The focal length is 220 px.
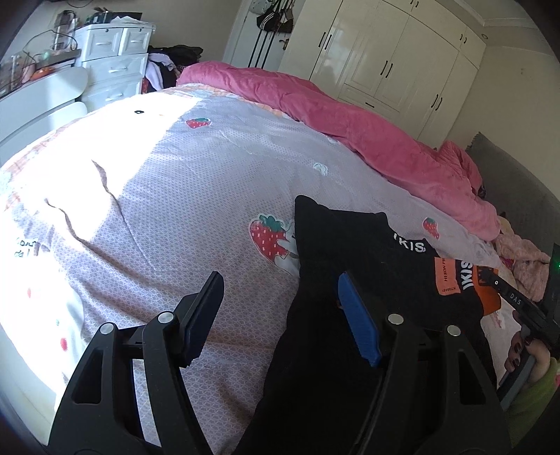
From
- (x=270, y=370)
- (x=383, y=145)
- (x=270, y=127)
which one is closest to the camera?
(x=270, y=370)

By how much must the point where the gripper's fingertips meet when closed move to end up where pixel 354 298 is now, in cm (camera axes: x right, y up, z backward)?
(3.4, 0.1, 4.1)

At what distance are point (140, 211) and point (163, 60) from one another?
1.631m

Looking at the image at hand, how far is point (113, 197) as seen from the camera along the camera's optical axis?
0.201 meters

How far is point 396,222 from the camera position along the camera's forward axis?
389 millimetres

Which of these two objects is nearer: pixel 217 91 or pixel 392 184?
pixel 392 184

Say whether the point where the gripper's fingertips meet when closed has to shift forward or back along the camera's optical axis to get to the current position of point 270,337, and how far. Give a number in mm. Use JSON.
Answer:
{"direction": "forward", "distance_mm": 30}

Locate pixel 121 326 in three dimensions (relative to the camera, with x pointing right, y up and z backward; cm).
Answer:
(-12.0, -7.8, -11.7)

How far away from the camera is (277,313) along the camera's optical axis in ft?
0.592

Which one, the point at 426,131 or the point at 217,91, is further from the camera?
the point at 426,131

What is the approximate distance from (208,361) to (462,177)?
1.161m

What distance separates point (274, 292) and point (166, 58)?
1776mm

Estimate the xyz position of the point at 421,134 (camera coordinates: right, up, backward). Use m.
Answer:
(1.896, 1.183, -2.249)

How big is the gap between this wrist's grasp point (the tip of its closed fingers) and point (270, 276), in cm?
8.0

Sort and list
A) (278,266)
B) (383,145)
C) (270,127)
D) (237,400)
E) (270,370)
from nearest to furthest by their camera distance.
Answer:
(237,400), (270,370), (278,266), (270,127), (383,145)

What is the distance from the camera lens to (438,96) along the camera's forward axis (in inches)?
72.28

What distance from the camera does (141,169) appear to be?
0.828 ft

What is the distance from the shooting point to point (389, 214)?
39.9 cm

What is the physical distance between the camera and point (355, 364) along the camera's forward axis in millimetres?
149

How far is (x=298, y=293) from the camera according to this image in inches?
7.46

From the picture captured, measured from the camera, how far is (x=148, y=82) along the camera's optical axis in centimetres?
107.0

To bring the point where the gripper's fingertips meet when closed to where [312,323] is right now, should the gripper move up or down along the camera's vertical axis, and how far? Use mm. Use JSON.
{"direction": "down", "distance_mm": 50}

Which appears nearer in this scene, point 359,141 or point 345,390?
point 345,390

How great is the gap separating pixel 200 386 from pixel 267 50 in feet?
11.497

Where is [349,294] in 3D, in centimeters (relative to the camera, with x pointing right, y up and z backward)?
(3.4, -3.4, -9.6)

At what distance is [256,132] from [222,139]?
9.7 cm

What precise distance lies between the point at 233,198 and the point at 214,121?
26.2 centimetres
